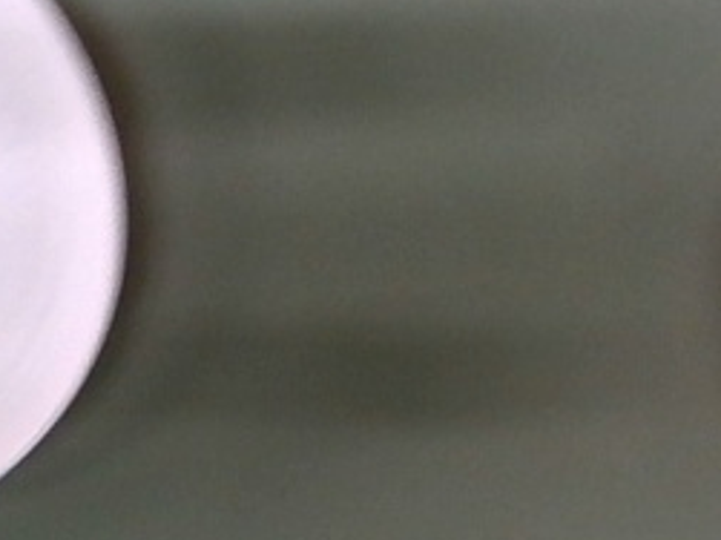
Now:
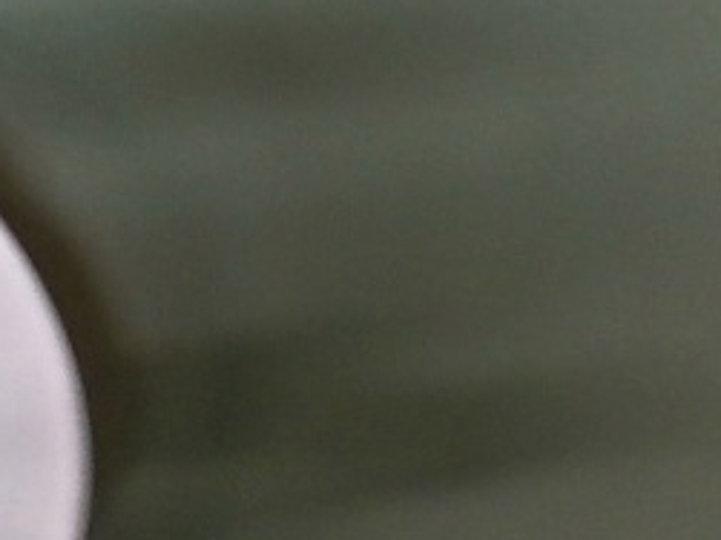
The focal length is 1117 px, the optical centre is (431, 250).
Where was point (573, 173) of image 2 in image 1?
[549, 92]
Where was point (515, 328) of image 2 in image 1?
[486, 222]
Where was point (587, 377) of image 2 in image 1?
[543, 273]
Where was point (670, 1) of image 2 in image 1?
out of view
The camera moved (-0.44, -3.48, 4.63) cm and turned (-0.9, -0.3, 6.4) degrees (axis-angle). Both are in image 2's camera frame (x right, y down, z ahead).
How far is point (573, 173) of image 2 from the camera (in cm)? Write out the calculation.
Match in image 1: (549, 92)
Lens distortion: small
With the camera's turn undone = (549, 92) rotated by (0.9, 0.3, -6.4) degrees = (536, 61)
Disparity in y = 61 - 173 = -112 px
Pixels from centre = 61 - 250 = -189 px
Depth = (focal length * move down - pixels from centre * move ahead) / disparity = (1117 * (-3.48) - (-189) * 4.63) / (-112) = (-3887.16 - (-875.07)) / (-112) = -3012.09 / (-112) = 26.9 cm
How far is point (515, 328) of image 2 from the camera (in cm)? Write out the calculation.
Match in image 1: (486, 222)
Lens distortion: small
With the camera's turn undone = (486, 222) rotated by (0.9, 0.3, -6.4) degrees = (487, 198)
Disparity in y = 198 - 328 = -130 px
Pixels from centre = 198 - 250 = -52 px
Depth = (focal length * move down - pixels from centre * move ahead) / disparity = (1117 * (-3.48) - (-52) * 4.63) / (-130) = (-3887.16 - (-240.76)) / (-130) = -3646.4 / (-130) = 28.0 cm
